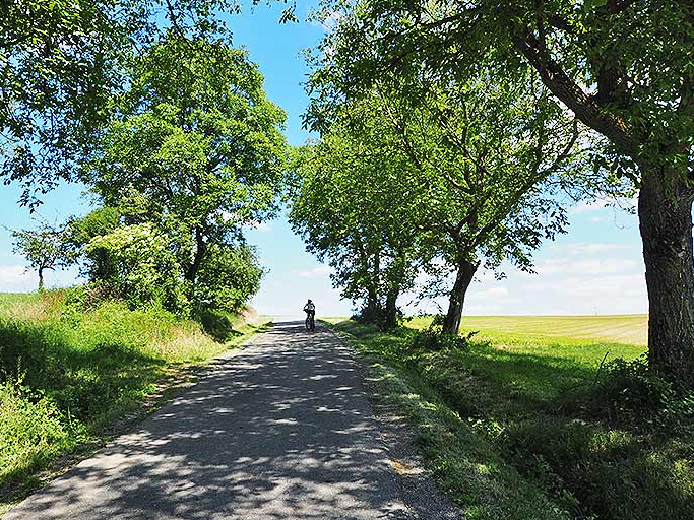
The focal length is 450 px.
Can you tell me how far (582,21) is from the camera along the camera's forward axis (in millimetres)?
6119

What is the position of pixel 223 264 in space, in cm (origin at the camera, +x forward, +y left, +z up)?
(2817, 780, -26)

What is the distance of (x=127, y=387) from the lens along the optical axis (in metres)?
9.36

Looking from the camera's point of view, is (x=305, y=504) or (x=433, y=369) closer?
(x=305, y=504)

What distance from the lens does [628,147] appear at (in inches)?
249

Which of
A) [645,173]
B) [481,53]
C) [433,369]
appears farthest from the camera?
[433,369]

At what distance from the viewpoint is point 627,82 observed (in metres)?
7.25

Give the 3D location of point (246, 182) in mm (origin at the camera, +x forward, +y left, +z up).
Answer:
(21268, 4811, 3708)

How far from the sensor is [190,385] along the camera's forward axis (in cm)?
1055

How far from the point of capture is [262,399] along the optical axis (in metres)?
9.00

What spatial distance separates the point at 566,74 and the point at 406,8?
3291mm

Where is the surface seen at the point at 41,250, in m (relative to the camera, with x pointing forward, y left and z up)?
(32.49, 22.32, 0.72)

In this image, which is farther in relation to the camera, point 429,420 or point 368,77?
point 368,77

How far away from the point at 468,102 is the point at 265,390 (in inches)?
428

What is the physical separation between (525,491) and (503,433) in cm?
232

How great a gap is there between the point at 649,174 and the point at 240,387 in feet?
29.1

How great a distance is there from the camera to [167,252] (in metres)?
18.4

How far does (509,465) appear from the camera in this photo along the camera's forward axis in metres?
6.14

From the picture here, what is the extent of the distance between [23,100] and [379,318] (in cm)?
2233

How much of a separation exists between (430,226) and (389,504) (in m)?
13.5

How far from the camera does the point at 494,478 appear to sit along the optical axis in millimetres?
5165

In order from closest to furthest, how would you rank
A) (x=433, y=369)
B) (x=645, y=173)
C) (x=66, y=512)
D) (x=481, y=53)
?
(x=66, y=512), (x=645, y=173), (x=481, y=53), (x=433, y=369)

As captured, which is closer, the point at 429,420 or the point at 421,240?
the point at 429,420
